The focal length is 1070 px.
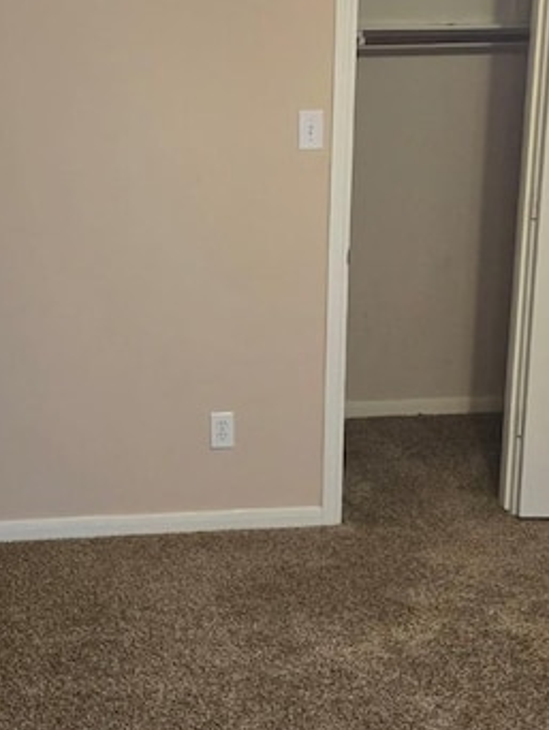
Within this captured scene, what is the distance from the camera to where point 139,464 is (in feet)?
11.7

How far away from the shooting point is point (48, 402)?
11.3ft

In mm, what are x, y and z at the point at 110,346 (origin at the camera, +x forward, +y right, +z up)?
(3461, -541, 59)

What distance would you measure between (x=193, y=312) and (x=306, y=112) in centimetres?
73

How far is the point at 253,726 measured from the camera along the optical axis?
2.52 metres

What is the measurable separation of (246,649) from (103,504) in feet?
3.00

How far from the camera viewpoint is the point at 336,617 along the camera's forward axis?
307 centimetres

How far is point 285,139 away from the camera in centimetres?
342

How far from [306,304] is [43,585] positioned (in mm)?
1241

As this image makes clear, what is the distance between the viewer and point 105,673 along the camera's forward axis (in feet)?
8.97

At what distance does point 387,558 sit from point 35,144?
67.6 inches

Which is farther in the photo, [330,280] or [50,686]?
[330,280]

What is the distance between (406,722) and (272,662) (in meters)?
0.41

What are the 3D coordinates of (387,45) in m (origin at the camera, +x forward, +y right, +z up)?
(4.58, 0.46, 1.34)

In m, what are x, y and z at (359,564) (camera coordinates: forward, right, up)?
(3.42, 0.26, -0.63)

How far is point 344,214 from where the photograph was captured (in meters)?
3.51

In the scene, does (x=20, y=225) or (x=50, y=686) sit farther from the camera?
(x=20, y=225)

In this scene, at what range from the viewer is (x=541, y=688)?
2746mm

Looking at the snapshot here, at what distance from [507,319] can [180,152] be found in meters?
2.18

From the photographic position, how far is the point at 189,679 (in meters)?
2.72
